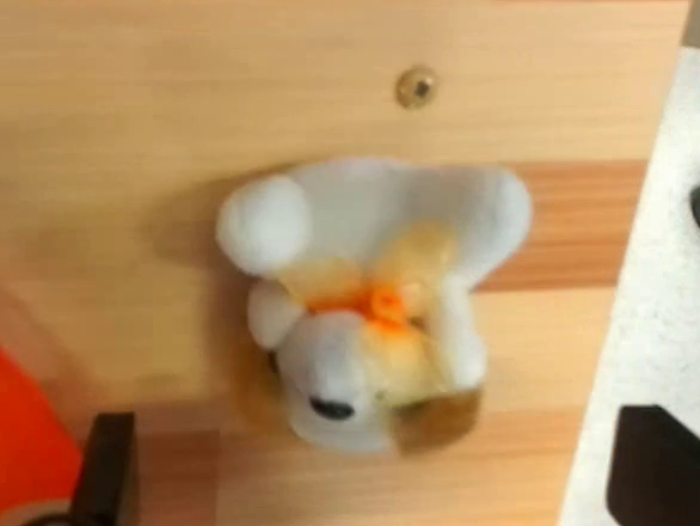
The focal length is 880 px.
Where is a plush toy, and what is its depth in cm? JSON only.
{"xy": [369, 238], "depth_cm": 16.5}
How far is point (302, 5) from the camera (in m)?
0.157
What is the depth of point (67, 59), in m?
0.155
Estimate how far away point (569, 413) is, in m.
0.207
